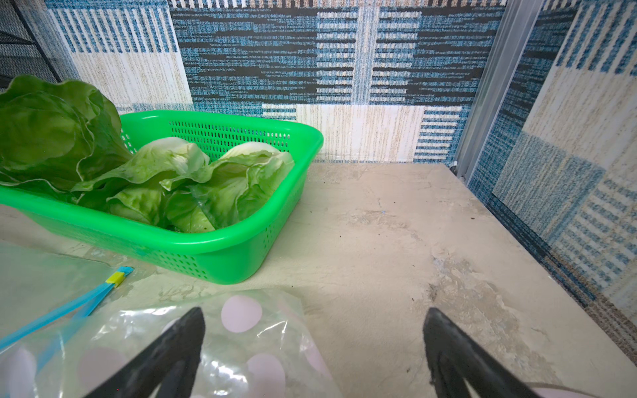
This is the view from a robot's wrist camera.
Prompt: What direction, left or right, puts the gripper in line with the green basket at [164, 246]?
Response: left

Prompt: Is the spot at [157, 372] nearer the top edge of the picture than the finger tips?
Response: no

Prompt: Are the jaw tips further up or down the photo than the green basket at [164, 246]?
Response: down

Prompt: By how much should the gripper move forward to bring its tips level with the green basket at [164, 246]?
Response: 73 millimeters

